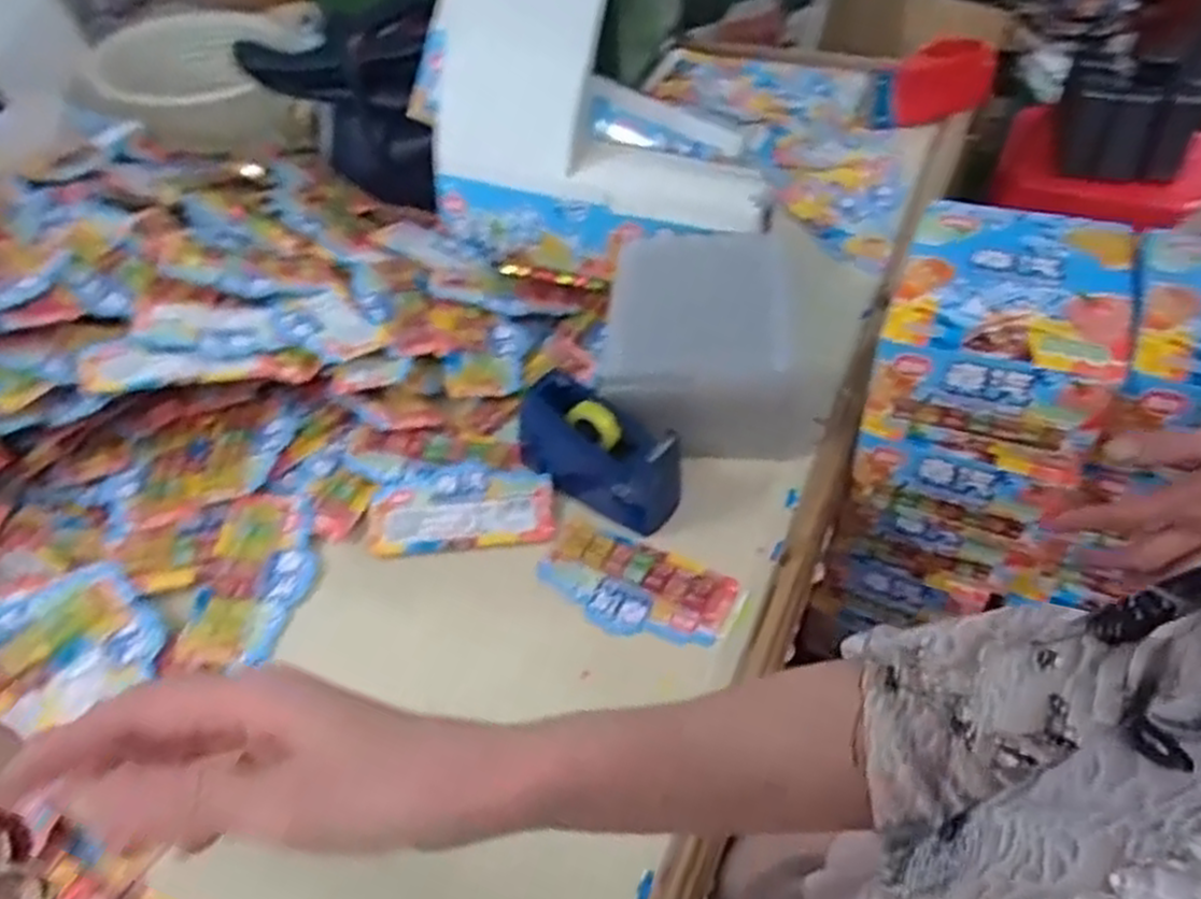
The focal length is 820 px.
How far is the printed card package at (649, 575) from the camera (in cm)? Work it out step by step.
Opposite edges: (544, 556), (727, 628)
Real span ≈ 14.8 cm
Span in the image = √((727 − 544)² + (628 − 556)²) = 197 px
Distance = focal length × real span / span in the image = 820 × 14.8 / 197 = 61.6 cm
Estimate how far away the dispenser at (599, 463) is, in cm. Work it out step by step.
Opposite edges: (519, 409), (680, 497)
Real span ≈ 14.7 cm
Span in the image = √((680 − 519)² + (497 − 409)²) = 183 px
Distance = focal length × real span / span in the image = 820 × 14.7 / 183 = 65.9 cm
